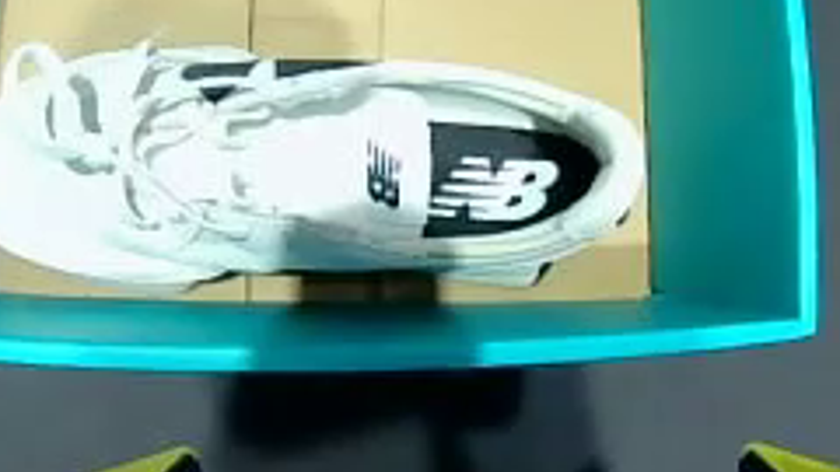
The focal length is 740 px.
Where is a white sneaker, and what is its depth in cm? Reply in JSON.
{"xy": [169, 169], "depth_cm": 26.2}
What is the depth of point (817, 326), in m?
0.425
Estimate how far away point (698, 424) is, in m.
0.402
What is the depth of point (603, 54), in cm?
39.6
